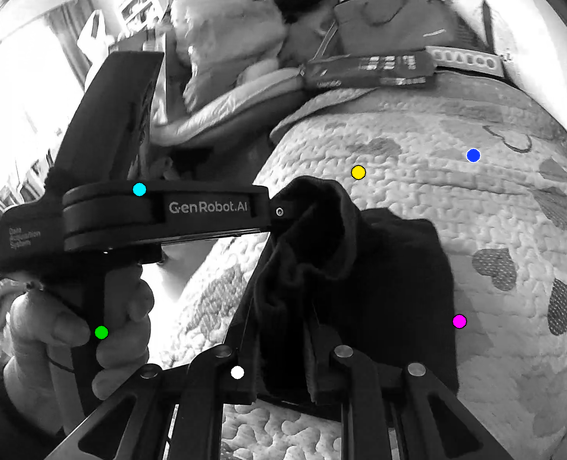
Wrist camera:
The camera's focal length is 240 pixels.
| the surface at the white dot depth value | 6.9 cm |
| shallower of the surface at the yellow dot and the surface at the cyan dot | the surface at the cyan dot |
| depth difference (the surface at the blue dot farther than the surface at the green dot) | 20.7 cm |
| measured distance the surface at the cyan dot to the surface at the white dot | 6.7 cm |
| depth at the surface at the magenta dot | 17.1 cm |
